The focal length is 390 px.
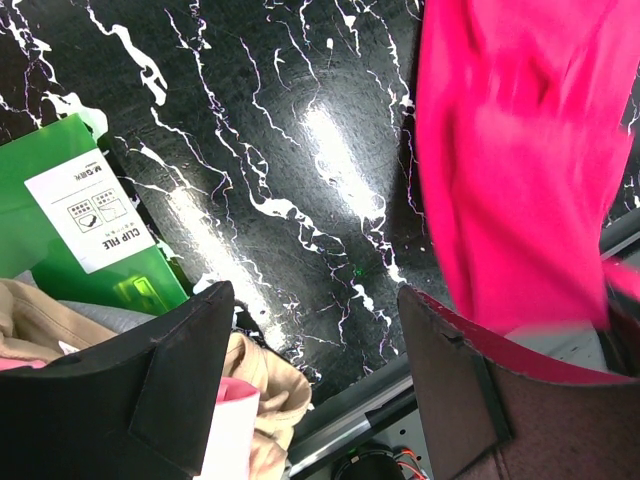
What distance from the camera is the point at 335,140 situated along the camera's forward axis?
291mm

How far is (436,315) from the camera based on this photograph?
10.8 centimetres

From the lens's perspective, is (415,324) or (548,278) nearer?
(415,324)

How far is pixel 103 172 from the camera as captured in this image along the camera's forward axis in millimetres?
248

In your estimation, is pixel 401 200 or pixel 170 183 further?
pixel 401 200

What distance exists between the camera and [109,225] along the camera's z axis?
0.848 ft

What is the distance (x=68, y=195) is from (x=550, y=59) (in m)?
0.359

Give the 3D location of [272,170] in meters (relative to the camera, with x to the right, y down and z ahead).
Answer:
(-0.036, -0.054, 0.287)

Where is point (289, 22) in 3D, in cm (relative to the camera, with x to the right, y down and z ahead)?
(-2.2, -15.1, 26.3)

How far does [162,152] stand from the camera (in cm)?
26.7

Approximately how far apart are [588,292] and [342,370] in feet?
0.652

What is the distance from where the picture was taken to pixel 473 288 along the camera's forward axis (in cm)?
28.5

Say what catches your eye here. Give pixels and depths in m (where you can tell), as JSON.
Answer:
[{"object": "tan shirt", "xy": [255, 384]}, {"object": "crimson shirt", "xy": [521, 161], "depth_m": 0.291}]

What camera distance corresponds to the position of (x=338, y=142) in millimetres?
292

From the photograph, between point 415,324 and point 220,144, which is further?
point 220,144

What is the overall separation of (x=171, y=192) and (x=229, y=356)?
0.124m

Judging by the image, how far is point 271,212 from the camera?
29.5 centimetres

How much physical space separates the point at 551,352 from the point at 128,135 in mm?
425
